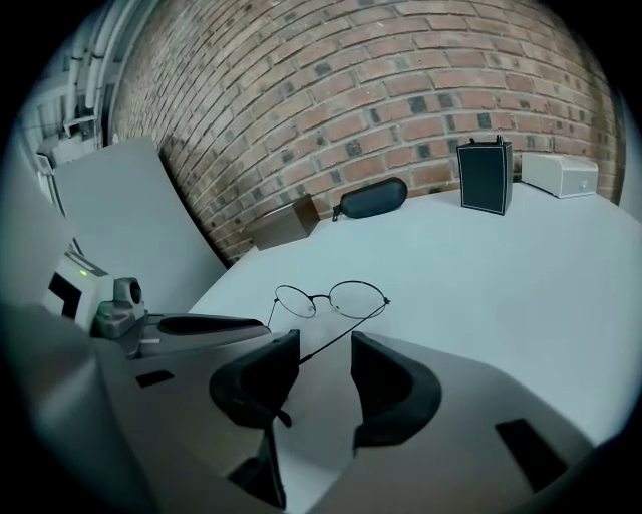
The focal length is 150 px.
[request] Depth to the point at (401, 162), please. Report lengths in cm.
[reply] 33.3 centimetres
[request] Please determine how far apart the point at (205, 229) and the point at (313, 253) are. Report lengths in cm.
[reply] 75.2 centimetres
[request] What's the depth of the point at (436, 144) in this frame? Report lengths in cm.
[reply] 27.6 centimetres
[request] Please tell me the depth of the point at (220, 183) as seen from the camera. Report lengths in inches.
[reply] 20.0 inches
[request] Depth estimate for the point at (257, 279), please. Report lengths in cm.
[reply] 32.9 centimetres
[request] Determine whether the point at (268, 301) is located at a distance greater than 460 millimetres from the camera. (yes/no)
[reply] no
